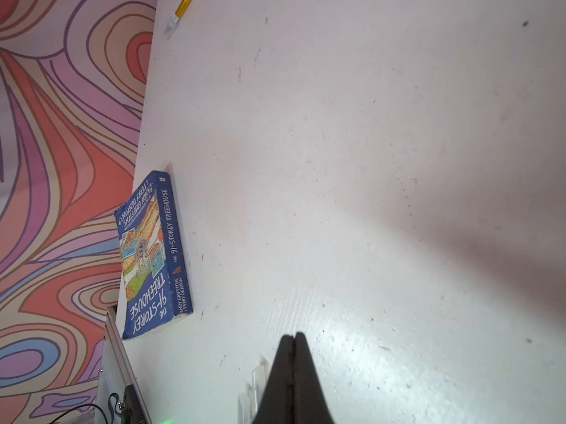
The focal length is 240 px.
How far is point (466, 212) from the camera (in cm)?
12.3
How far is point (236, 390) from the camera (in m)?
0.240
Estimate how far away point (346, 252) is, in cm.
16.7
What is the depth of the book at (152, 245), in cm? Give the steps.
Actual size ≈ 19.8 cm
Endpoints: (148, 175), (157, 326)
Size in pixels = √((157 - 148)² + (326 - 175)²) = 151 px
Depth = focal length · actual size / size in pixels = 240 · 19.8 / 151 = 31.5 cm
